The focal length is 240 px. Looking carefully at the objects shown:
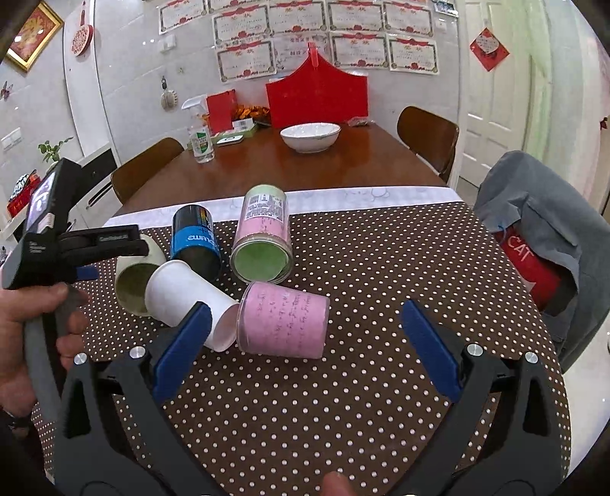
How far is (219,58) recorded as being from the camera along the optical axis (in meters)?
0.859

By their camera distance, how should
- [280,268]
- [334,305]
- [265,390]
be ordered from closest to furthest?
1. [265,390]
2. [334,305]
3. [280,268]

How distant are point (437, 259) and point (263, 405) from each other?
0.264 m

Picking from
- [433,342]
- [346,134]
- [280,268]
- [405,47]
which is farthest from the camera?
[405,47]

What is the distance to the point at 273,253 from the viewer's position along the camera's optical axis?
251 mm

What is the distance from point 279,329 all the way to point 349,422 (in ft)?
0.332

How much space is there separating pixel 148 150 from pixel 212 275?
84.9 cm

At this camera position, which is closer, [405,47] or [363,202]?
[363,202]

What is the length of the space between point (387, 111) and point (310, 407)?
1253 mm

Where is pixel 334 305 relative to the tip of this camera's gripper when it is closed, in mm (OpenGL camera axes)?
(29, -38, -113)

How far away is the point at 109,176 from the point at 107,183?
0.047 metres

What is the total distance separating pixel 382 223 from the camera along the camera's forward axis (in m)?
0.345

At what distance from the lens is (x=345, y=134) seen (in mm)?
754

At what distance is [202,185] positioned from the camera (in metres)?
0.533

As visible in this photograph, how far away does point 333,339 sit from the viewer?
212 millimetres

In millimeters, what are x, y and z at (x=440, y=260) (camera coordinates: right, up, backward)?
(176, -31, -272)

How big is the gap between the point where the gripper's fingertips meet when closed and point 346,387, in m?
0.109

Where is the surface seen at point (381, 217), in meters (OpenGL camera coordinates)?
(0.117, 0.030, -0.357)

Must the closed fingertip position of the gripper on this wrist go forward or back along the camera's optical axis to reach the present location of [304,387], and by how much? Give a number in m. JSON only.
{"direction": "forward", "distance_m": 0.047}

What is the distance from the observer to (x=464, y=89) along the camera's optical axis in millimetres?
905

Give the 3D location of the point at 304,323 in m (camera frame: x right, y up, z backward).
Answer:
(-0.001, -0.067, -0.173)

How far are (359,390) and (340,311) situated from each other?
0.288 ft

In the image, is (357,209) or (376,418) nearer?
(376,418)

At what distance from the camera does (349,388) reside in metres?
0.171

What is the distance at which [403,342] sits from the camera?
19.8 centimetres

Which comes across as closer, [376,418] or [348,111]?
[376,418]

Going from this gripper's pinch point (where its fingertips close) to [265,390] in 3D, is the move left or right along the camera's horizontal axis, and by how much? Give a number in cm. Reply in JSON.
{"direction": "left", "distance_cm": 3.7}
